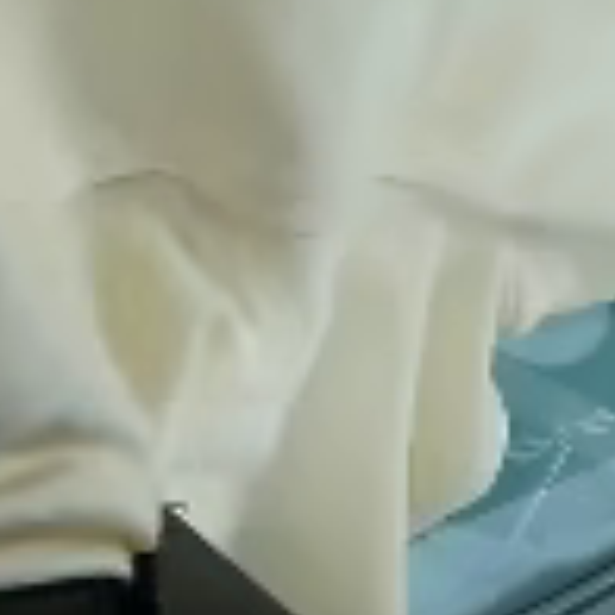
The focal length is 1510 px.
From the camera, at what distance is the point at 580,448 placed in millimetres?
367

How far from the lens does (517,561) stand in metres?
0.380

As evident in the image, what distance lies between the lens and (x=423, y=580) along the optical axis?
13.35 inches

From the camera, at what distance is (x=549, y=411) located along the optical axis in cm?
33.4

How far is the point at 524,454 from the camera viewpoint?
1.115ft
